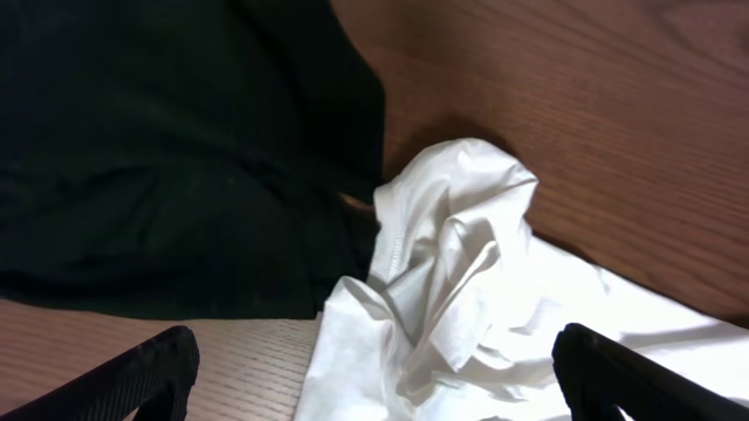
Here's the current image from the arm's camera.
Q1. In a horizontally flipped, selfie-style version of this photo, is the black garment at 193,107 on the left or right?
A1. right

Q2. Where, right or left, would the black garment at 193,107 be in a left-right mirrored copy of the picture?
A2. right

